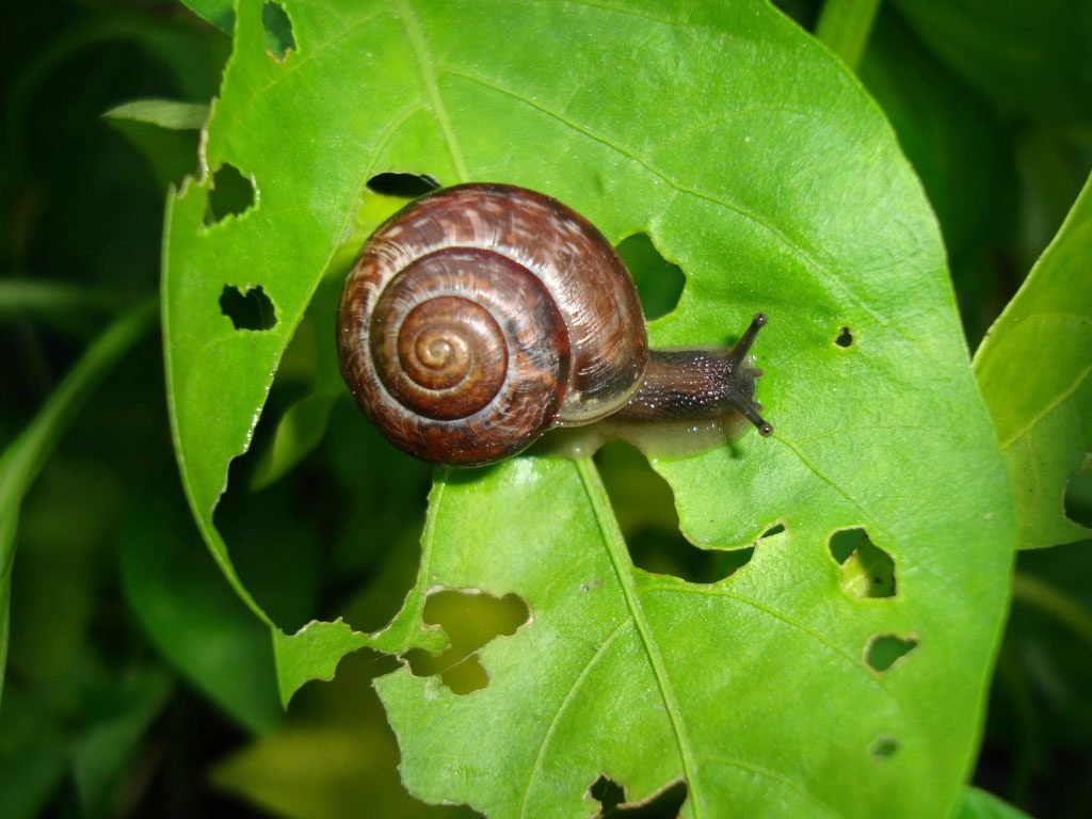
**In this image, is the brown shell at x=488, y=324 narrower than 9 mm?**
no

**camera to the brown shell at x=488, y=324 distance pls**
~0.104 m

